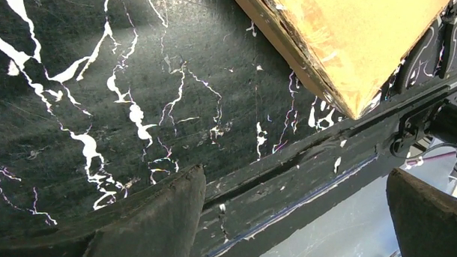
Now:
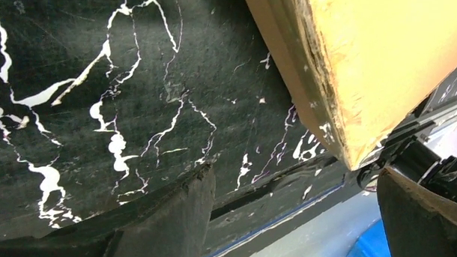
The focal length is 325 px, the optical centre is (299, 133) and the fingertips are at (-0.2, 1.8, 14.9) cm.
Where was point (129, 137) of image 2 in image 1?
[145, 107]
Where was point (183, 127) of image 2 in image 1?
[189, 96]
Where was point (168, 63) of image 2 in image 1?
[161, 37]
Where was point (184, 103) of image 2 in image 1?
[185, 74]
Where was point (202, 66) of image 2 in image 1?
[193, 38]
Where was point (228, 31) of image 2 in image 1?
[208, 3]
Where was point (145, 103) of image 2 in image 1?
[151, 75]
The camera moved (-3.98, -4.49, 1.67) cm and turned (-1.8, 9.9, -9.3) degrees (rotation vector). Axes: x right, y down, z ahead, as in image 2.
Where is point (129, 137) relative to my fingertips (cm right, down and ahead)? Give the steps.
In image 1: (145, 107)
Lens distortion: small
Without the rotation = (145, 107) rotated by (1.8, -9.9, 9.3) degrees = (77, 61)
Parallax in y = 61 - 137 = -76 px
Pixels from centre = 61 - 133 = -72 px
Depth = (focal length * move down - pixels from centre * move ahead) / parallax = (325 * (-4.49) - (-72) * 1.67) / (-76) = (-1459.25 - (-120.24)) / (-76) = -1339.01 / (-76) = 17.6 cm
Right of the camera = (x - centre x) * depth / focal length = (129 - 299) * 17.6 / 325 = -9.2 cm
Down from the camera = (y - centre y) * depth / focal length = (137 - 133) * 17.6 / 325 = 0.2 cm
Offset = (right, down, depth) - fingertips = (-9.2, 0.2, 17.6) - (-0.2, 1.8, 14.9) = (-9.0, -1.6, 2.7) cm
Between the fingers? no
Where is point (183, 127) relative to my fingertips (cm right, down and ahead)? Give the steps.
In image 1: (189, 96)
Lens distortion: small
Without the rotation = (189, 96) rotated by (1.8, -9.9, 9.3) degrees = (131, 59)
Parallax in y = 59 - 127 = -68 px
Pixels from centre = 59 - 133 = -74 px
Depth = (focal length * move down - pixels from centre * move ahead) / parallax = (325 * (-4.49) - (-74) * 1.67) / (-68) = (-1459.25 - (-123.58)) / (-68) = -1335.67 / (-68) = 19.6 cm
Right of the camera = (x - centre x) * depth / focal length = (183 - 299) * 19.6 / 325 = -7.0 cm
Down from the camera = (y - centre y) * depth / focal length = (127 - 133) * 19.6 / 325 = -0.4 cm
Offset = (right, down, depth) - fingertips = (-7.0, -0.4, 19.6) - (-0.2, 1.8, 14.9) = (-6.8, -2.2, 4.7) cm
Between the fingers? no
